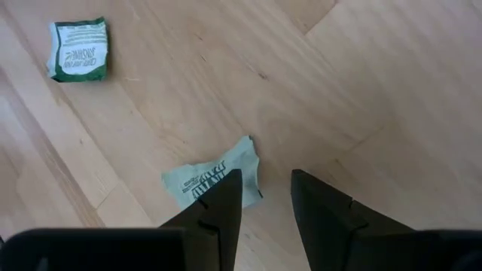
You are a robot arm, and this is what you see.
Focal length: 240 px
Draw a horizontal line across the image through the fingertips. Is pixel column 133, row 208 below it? Yes.
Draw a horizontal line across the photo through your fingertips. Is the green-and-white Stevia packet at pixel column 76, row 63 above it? Yes.
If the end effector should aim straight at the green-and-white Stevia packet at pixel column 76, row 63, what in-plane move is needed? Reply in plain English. For a straight-on approach to the green-and-white Stevia packet at pixel column 76, row 63, shift the end effector 4.5 inches left and 1.8 inches up.
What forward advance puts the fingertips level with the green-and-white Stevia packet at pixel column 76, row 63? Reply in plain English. Moving straight along its axis, the tool tip reaches the level of the green-and-white Stevia packet at pixel column 76, row 63 after 2.4 inches.
